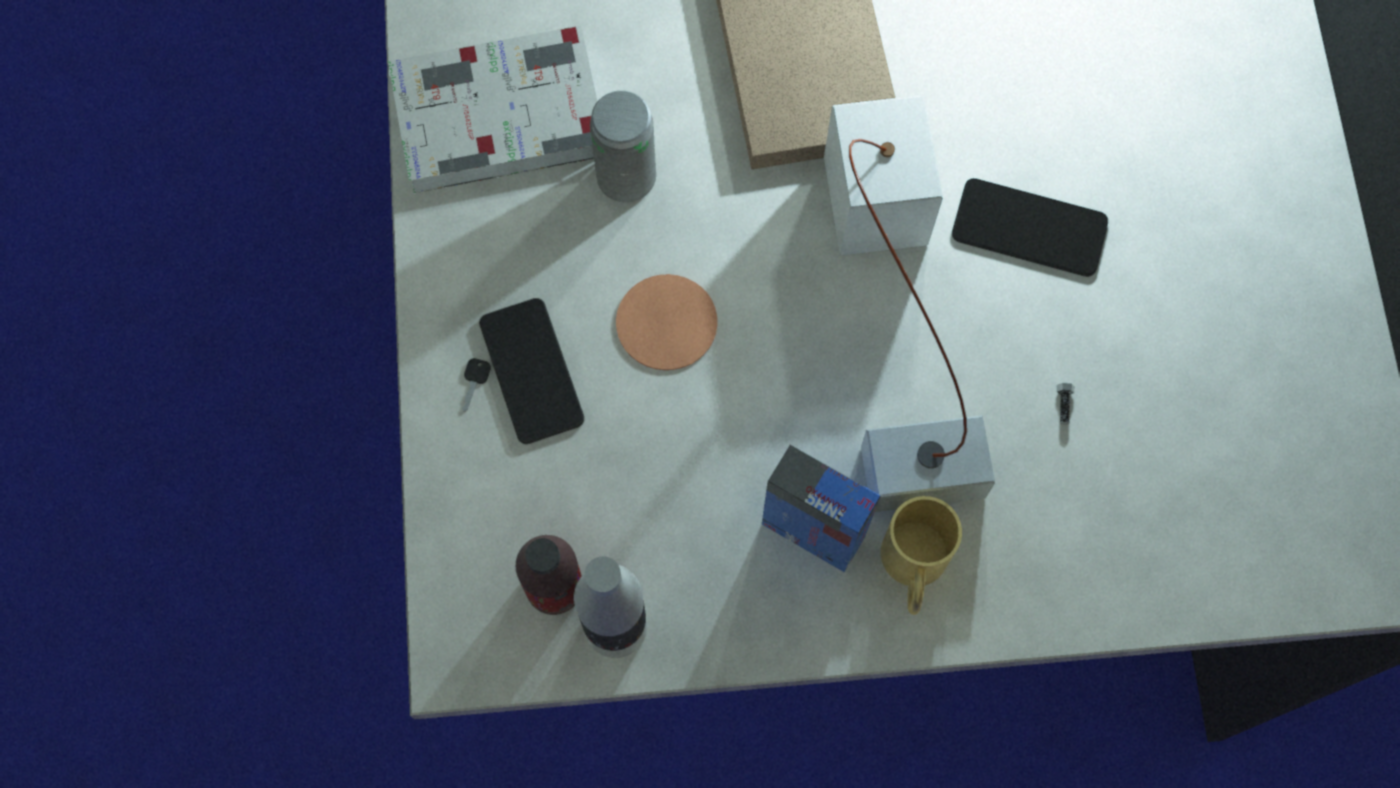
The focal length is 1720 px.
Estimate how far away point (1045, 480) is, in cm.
167.6
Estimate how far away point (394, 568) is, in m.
2.512
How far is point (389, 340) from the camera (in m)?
2.624
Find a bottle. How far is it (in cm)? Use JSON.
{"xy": [611, 608], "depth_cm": 146.1}
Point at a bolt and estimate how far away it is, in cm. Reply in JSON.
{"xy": [1065, 401], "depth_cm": 168.8}
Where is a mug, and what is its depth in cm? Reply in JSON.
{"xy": [921, 541], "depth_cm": 165.2}
